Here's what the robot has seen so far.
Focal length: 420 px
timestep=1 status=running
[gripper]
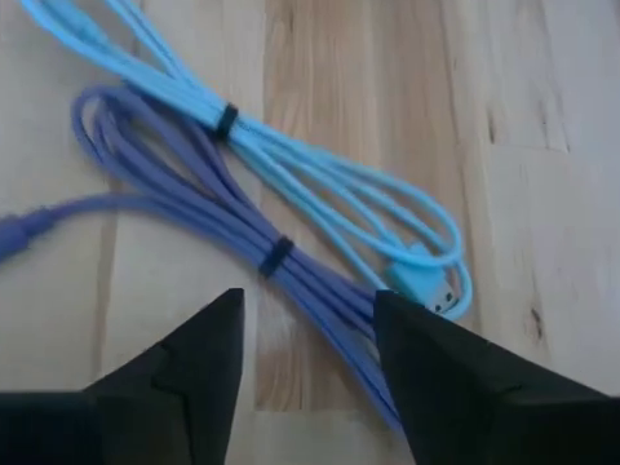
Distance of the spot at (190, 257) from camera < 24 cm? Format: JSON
{"value": true}
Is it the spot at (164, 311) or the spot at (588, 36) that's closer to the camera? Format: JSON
{"value": "spot at (164, 311)"}
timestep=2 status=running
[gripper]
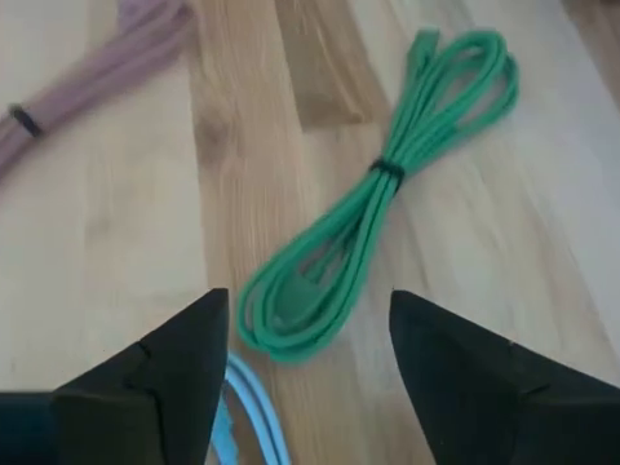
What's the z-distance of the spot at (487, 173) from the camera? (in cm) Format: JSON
{"value_cm": 16.8}
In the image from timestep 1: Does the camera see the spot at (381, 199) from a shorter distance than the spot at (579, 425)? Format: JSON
{"value": false}
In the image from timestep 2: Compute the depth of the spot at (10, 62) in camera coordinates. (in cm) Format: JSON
{"value_cm": 17.4}
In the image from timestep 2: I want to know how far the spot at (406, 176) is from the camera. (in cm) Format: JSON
{"value_cm": 16.1}
